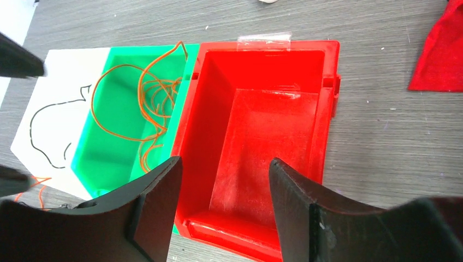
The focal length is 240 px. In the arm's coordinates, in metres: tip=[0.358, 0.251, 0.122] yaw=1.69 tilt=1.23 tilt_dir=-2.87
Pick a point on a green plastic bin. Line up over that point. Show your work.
Green plastic bin: pixel (105, 165)
Where the gripper would land: (265, 182)
Gap right in the image ≈ -0.167 m
Gap up in the image ≈ 0.020 m
Image right, in the arm's axes = (cos(yaw), sin(yaw)) = (cos(1.69), sin(1.69)) = (-0.119, 0.993)
Image up, in the arm's axes = (-sin(yaw), cos(yaw)) = (-0.993, -0.119)
Move = gap right * image right + gap up * image up = -0.167 * (-0.119, 0.993) + 0.020 * (-0.993, -0.119) = (0.000, -0.168) m
Target = tip + move = (0.358, 0.251) + (0.000, -0.168) = (0.358, 0.083) m
Length of the move = sqrt(0.000^2 + (-0.168)^2) = 0.168 m
Lined up before moving (within 0.02 m)? 0.168 >= 0.02, so no
